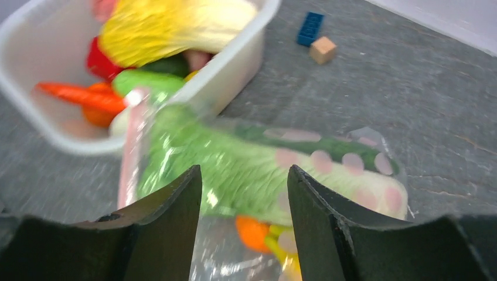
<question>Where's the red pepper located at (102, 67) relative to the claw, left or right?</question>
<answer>left</answer>
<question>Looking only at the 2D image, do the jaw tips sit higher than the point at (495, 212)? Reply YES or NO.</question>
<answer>YES.</answer>
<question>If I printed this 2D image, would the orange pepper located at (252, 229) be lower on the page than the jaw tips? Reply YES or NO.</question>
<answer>YES.</answer>
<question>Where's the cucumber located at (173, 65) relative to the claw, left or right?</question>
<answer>left</answer>
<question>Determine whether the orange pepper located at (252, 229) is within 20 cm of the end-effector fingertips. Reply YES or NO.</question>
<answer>YES</answer>
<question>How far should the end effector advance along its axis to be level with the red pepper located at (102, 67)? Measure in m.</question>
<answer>Around 0.257 m forward.</answer>
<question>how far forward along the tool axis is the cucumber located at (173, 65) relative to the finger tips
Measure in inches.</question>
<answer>Still 9.2 in.</answer>
